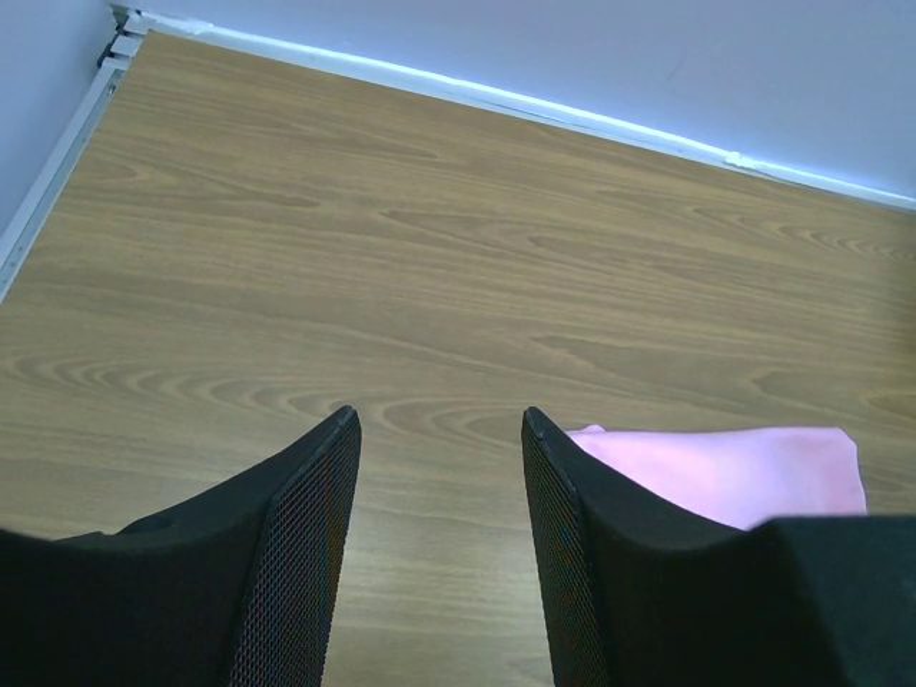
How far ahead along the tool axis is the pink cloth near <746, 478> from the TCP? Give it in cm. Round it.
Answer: 11
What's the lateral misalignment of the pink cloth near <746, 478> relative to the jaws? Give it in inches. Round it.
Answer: right: 9
